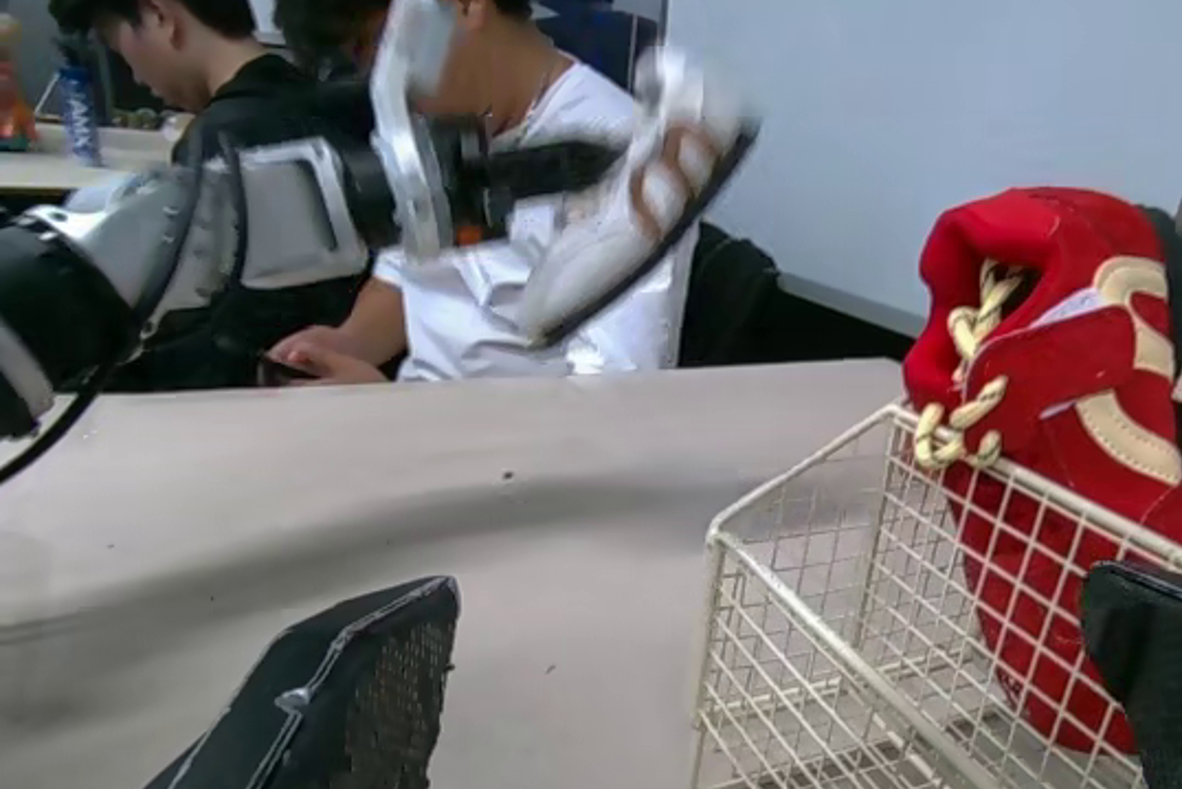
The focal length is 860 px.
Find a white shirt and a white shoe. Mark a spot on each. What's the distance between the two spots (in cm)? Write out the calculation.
White shirt: at (462, 295), depth ≈ 101.0 cm
White shoe: at (631, 218), depth ≈ 39.7 cm
Gap across the image ≈ 27.5 cm
Depth gap = 101.0 − 39.7 = 61.3 cm
Straight-line distance = √(gap across the image² + depth gap²) = √(27.5² + 61.3²) = 67.2 cm
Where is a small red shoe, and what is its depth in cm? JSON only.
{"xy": [1042, 359], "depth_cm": 22.3}
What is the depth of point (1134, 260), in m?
0.229
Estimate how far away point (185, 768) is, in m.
0.062
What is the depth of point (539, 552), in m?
0.448
